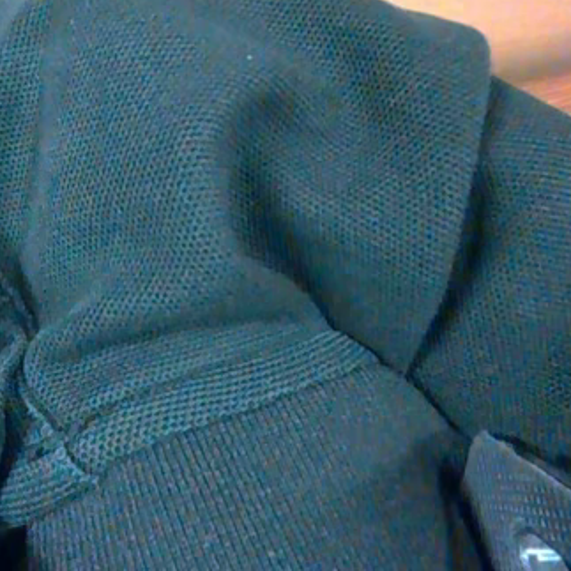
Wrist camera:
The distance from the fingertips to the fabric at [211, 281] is 31 mm.
